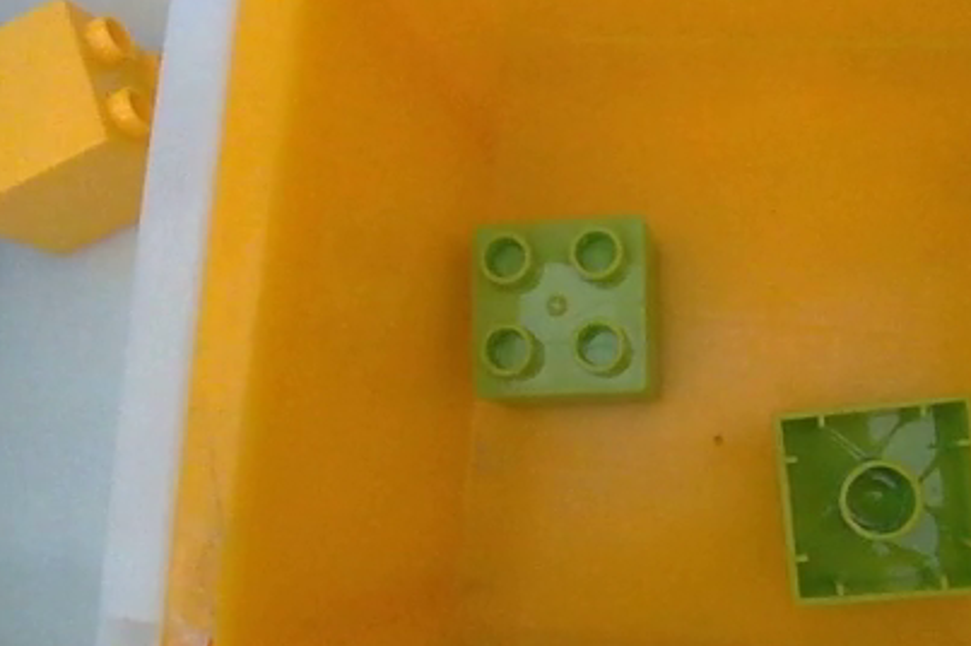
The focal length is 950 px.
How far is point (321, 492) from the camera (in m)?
0.13
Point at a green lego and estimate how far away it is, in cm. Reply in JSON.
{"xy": [883, 483], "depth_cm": 15.5}
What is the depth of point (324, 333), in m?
0.13
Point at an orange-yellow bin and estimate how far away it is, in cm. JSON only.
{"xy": [919, 85], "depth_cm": 17.6}
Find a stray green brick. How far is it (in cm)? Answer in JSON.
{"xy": [560, 288], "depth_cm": 16.7}
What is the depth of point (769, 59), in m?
0.18
